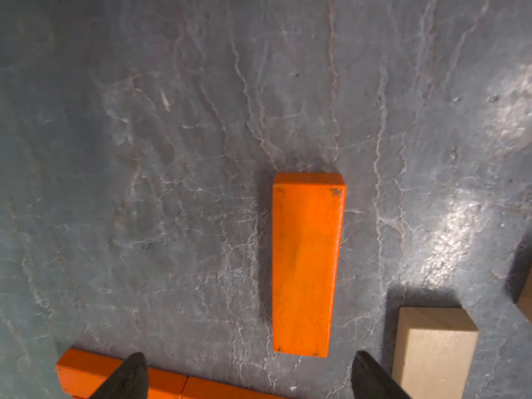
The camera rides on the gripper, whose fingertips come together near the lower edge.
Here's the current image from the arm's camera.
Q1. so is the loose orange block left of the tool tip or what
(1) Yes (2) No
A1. 2

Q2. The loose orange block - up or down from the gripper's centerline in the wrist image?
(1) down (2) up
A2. 2

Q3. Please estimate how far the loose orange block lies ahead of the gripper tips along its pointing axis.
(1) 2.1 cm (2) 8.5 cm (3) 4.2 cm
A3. 3

